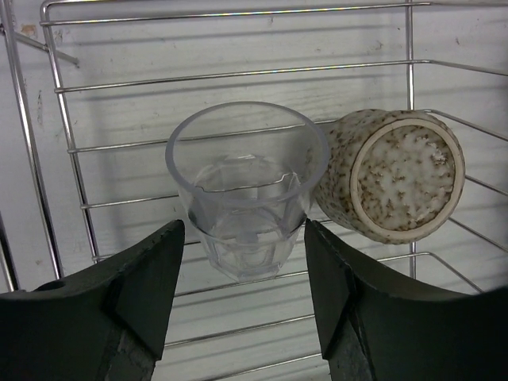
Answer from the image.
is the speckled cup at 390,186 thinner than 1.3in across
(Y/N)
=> N
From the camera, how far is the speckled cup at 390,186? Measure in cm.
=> 14.8cm, roughly.
